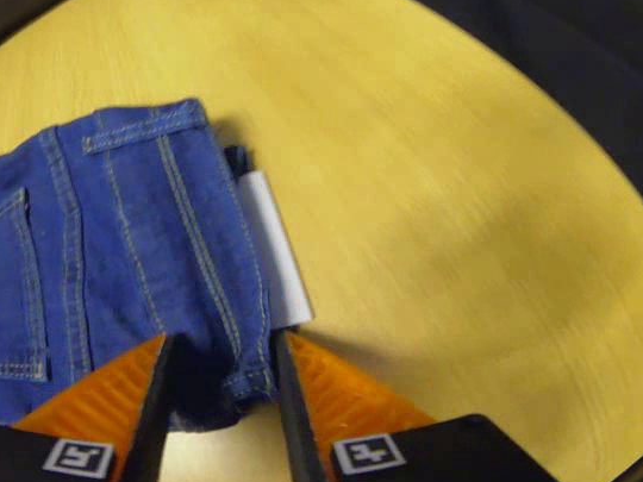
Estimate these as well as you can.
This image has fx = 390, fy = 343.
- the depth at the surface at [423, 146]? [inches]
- approximately 7.8 in
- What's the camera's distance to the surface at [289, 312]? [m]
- approximately 0.164 m
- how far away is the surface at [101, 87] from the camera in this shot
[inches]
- approximately 9.8 in
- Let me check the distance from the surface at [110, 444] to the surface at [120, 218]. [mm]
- approximately 125 mm
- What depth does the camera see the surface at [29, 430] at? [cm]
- approximately 6.4 cm
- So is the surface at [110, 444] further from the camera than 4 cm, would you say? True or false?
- true
